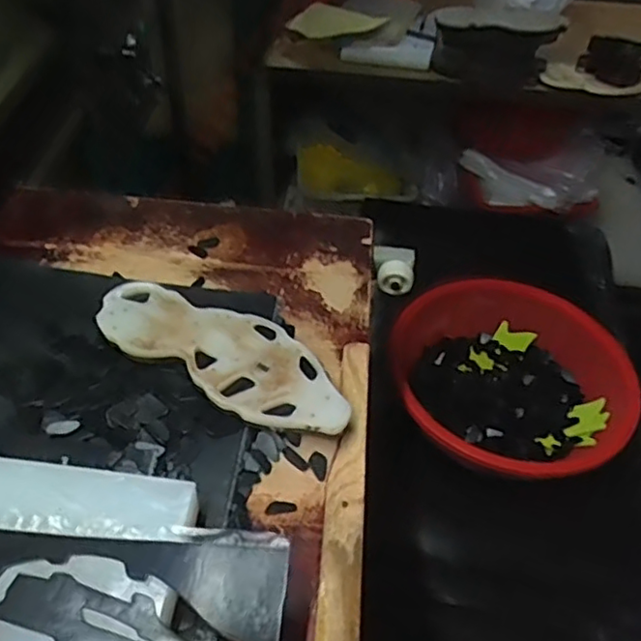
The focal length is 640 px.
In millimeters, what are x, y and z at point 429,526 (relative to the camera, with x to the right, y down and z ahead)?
(175, 331, 1030)

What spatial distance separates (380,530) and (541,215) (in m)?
1.070

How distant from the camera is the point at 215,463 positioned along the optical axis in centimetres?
56.2

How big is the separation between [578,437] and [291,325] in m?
0.629

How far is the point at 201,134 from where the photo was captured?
1.667 meters

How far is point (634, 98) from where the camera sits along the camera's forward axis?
1454 millimetres

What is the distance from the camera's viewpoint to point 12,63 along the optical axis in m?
0.774

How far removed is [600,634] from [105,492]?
3.144ft

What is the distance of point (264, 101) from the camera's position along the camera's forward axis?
156.5 centimetres

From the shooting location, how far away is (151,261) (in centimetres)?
74.5

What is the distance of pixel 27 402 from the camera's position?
595 millimetres

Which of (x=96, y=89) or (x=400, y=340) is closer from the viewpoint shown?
(x=96, y=89)

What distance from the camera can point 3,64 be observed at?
2.483 feet

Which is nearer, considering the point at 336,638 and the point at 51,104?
the point at 336,638

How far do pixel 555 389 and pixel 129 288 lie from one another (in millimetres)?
789

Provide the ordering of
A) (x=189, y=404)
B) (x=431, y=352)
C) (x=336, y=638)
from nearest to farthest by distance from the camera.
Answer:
(x=336, y=638) → (x=189, y=404) → (x=431, y=352)

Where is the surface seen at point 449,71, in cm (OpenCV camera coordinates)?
(27.4, -53.1, 138.4)

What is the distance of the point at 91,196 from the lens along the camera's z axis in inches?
31.97

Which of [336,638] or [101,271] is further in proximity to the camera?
[101,271]

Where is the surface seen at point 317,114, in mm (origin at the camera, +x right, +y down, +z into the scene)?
(-8, -531, 1671)

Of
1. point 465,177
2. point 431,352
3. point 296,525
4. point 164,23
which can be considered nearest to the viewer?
point 296,525

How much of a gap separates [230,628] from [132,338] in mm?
297

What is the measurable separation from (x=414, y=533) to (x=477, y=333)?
0.395 meters
